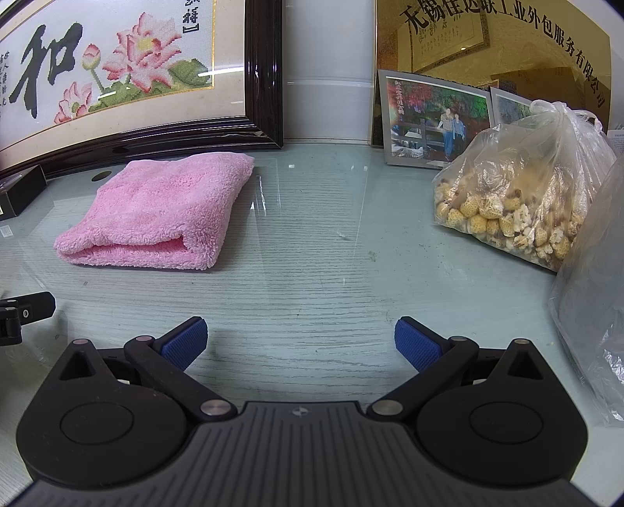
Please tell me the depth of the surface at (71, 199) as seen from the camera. approx. 30.6 centimeters
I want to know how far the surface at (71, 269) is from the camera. approx. 19.9 centimeters
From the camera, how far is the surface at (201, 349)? approx. 11.6 centimeters
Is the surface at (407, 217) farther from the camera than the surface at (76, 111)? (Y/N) N
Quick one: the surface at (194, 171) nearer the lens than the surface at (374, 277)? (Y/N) N
